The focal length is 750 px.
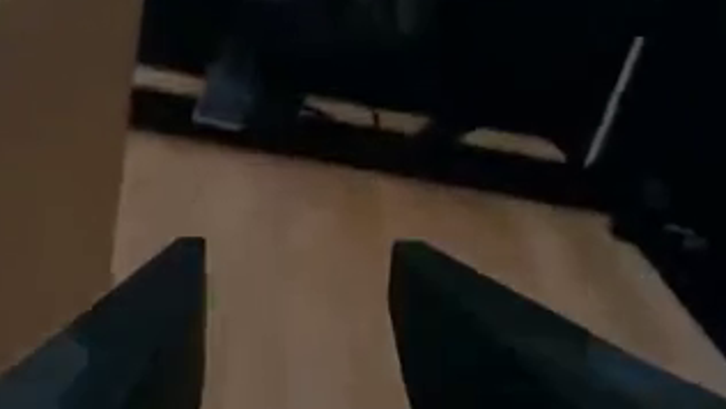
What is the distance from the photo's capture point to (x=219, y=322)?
1.665 feet

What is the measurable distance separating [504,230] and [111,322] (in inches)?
26.85

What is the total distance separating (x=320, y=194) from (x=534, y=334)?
2.079 feet

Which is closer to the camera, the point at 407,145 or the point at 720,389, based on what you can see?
the point at 720,389

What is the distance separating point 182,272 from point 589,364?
0.150ft

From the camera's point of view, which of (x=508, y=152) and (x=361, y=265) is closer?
(x=361, y=265)

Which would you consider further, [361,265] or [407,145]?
[407,145]

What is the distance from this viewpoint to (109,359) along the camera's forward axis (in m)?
0.066

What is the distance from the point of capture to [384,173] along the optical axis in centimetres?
78.6

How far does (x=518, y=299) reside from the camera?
91mm

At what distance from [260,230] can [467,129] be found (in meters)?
0.355

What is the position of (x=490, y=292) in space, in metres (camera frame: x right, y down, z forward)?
(0.014, 0.010, 0.092)

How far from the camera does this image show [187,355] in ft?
0.276

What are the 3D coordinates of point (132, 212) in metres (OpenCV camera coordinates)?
(-0.191, 0.007, 0.597)

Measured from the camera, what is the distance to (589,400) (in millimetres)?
67

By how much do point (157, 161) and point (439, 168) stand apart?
296 mm

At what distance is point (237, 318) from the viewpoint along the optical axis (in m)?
0.518

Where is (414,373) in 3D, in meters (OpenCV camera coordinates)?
(0.006, 0.021, 0.100)

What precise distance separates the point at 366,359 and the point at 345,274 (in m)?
0.099

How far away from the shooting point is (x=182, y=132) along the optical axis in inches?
29.21

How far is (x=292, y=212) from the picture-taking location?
0.665 m
